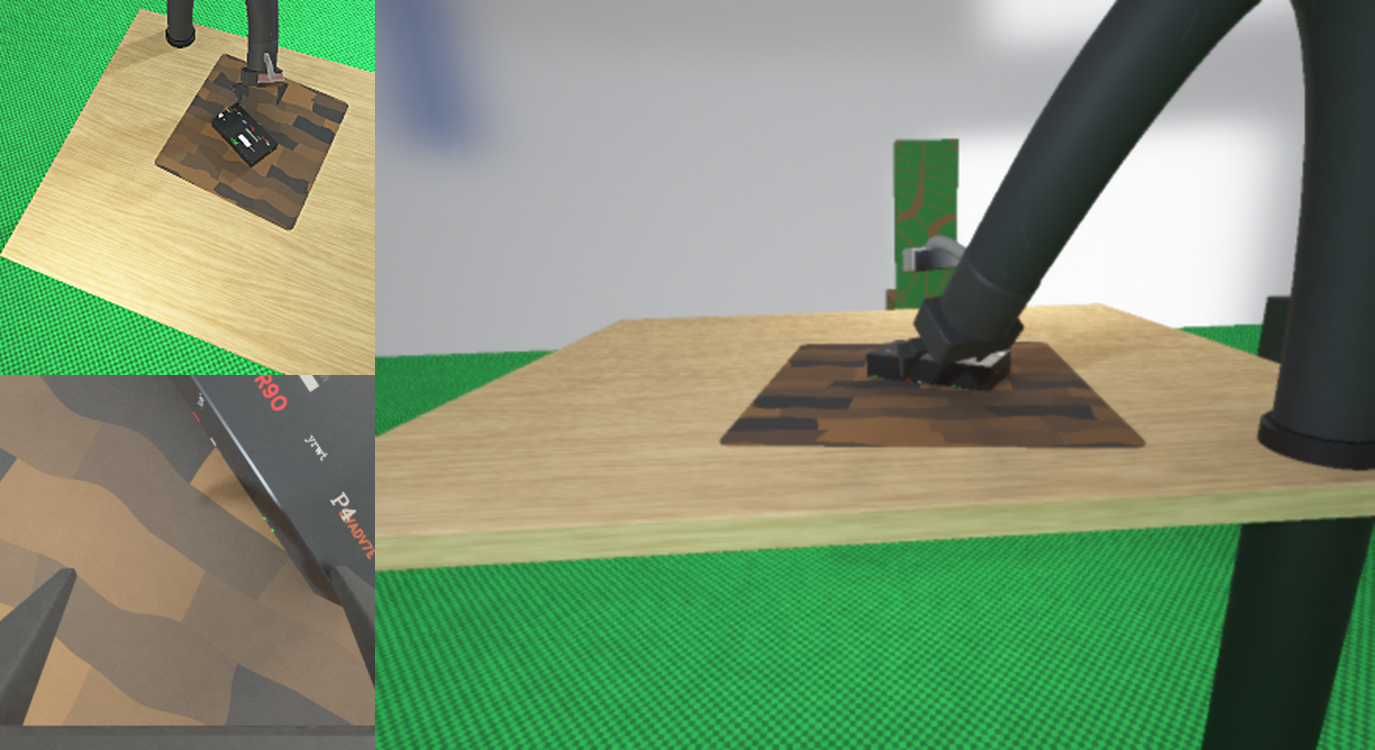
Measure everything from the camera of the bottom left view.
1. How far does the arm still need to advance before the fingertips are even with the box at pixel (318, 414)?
4.1 centimeters
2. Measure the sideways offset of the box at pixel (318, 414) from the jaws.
4.4 centimeters to the right
